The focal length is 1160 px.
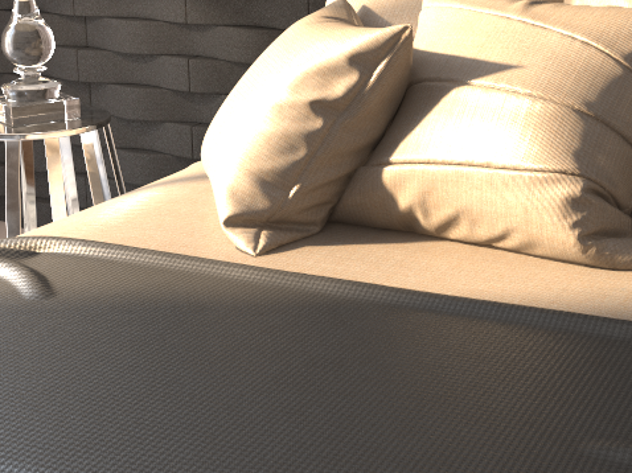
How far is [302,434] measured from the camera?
1342mm

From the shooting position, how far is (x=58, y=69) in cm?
368

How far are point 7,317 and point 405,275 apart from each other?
1.89 feet

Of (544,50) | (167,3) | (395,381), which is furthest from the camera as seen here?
(167,3)

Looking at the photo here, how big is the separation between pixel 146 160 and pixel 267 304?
6.44ft

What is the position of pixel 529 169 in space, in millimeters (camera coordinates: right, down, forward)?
(338, -104, 1832)

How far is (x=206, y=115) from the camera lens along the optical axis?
3.49 meters

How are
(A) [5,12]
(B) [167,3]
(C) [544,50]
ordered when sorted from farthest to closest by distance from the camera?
(A) [5,12] > (B) [167,3] > (C) [544,50]

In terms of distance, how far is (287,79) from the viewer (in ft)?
6.62

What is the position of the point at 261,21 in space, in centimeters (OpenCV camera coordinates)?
(-15, -60, 330)

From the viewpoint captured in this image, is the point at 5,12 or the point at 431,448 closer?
the point at 431,448

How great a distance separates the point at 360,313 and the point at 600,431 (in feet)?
1.49

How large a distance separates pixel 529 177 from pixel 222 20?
1.71m

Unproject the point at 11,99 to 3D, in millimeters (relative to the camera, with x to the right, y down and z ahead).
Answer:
(-752, -348, 3060)

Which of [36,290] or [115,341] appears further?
[36,290]

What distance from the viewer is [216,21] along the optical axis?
3349 mm

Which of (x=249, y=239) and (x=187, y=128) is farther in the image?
(x=187, y=128)

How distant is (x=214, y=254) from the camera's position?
6.53ft

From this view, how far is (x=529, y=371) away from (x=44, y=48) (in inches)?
76.8

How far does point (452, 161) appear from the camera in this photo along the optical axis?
1907 mm

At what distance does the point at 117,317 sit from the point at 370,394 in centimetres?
44

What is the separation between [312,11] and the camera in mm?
3164

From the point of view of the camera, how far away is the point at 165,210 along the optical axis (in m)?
2.26
